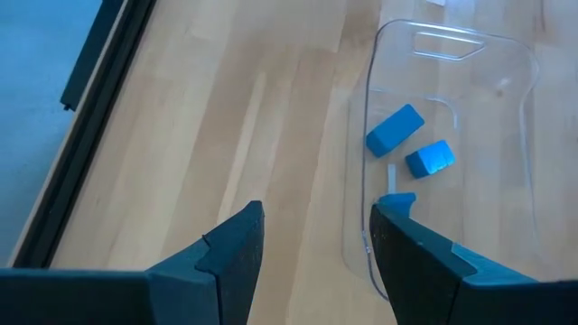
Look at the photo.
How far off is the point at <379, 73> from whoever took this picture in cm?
39.5 centimetres.
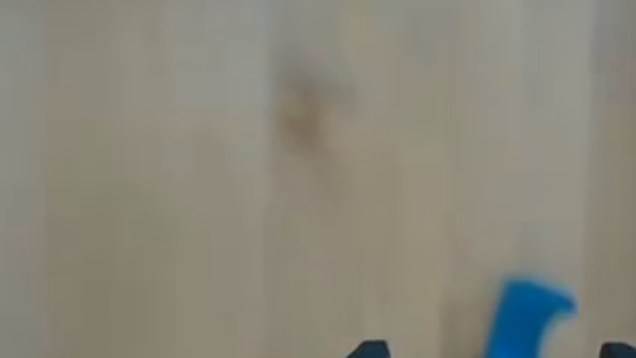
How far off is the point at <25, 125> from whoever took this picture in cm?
30.6 centimetres.
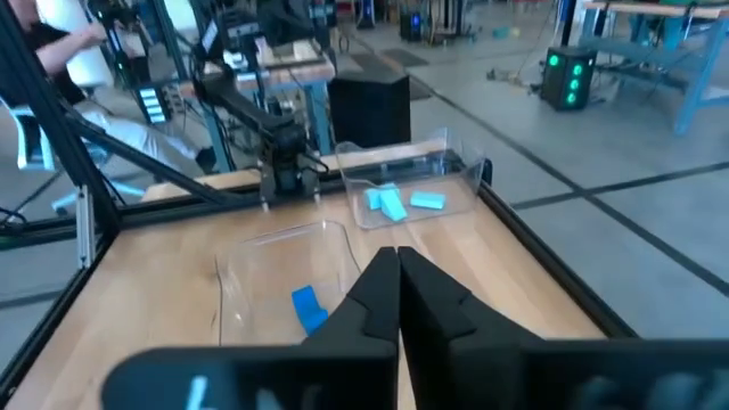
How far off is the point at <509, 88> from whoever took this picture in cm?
369.5 centimetres.
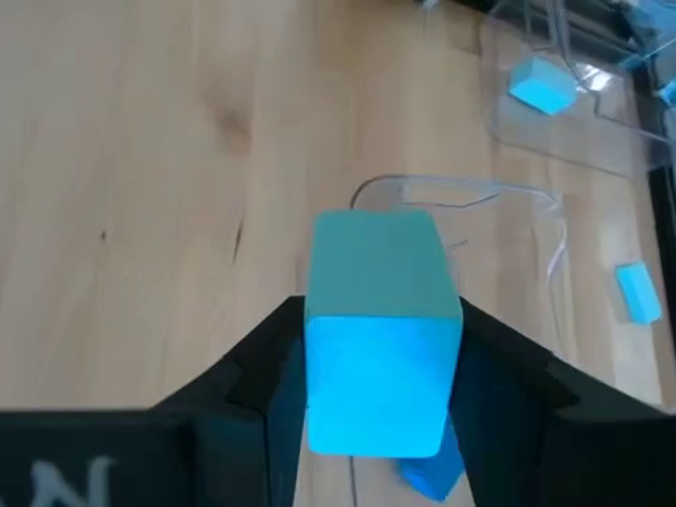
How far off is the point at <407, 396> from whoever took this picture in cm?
9.5 centimetres.
